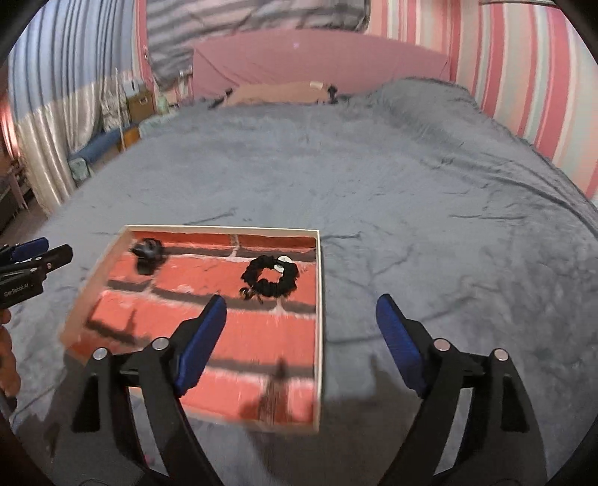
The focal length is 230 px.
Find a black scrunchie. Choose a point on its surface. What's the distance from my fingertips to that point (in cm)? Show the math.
Where the fingertips would meet: at (300, 301), depth: about 12.9 cm
Black scrunchie: at (285, 286), depth: about 27.2 cm
Forward = object depth - fingertip depth = 27.2 - 12.9 = 14.3 cm
Right of the fingertips: about -1.7 cm
Down from the fingertips: about 2.1 cm
Distance = sqrt(forward^2 + right^2 + down^2) = sqrt(14.3^2 + (-1.7)^2 + 2.1^2) = 14.6 cm
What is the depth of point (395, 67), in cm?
120.6
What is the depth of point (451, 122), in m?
0.611
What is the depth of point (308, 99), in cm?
123.2
